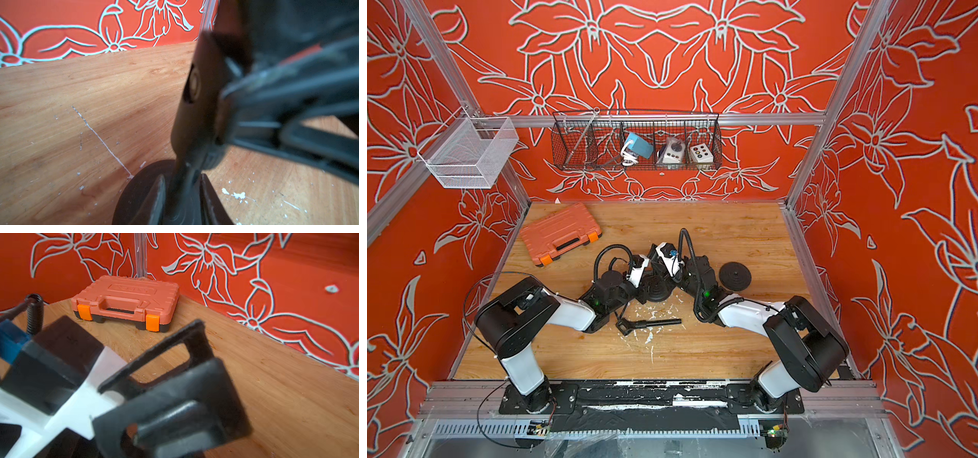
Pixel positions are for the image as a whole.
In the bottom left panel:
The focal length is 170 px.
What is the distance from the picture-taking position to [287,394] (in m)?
0.34

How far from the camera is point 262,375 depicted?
373 millimetres

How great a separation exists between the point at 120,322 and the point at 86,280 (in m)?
0.29

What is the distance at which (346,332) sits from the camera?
398mm

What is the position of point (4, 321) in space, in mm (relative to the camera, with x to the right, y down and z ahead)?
(-76, -10, 69)

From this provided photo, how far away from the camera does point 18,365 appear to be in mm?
63

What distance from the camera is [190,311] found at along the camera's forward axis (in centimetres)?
54.4

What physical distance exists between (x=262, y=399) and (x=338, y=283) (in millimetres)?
268

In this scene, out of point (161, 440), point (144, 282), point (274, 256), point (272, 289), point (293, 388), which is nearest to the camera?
point (161, 440)

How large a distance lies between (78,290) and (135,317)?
34.9cm

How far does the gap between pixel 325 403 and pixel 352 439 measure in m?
0.06

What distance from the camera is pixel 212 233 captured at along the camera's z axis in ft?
1.65

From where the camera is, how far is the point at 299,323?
448 millimetres

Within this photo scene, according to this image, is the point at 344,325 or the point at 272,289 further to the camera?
the point at 272,289

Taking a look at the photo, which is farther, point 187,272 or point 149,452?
point 187,272

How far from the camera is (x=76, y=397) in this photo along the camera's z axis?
71mm

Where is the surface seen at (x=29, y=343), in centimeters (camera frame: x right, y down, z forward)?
(-5.7, 0.0, 6.1)
